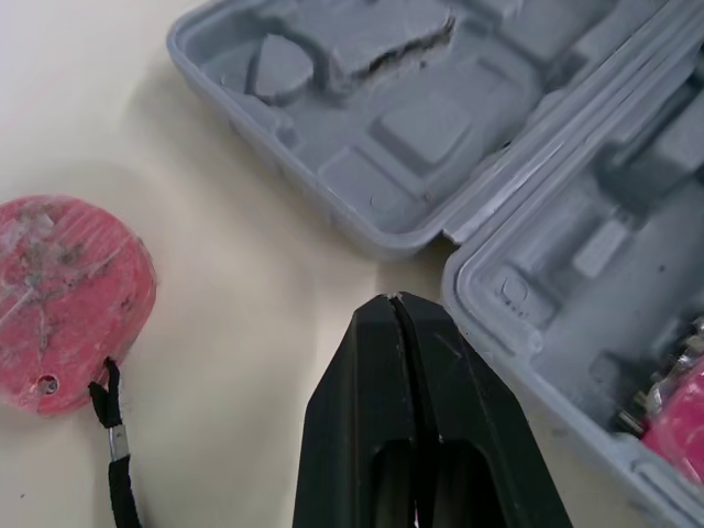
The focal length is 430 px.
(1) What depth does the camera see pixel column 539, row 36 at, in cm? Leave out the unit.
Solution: 18
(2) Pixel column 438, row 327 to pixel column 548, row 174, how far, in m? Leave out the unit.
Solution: 0.10
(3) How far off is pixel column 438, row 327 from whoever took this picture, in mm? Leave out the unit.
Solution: 76
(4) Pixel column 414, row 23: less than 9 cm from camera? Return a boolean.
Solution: false
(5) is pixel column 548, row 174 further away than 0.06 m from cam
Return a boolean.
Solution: true
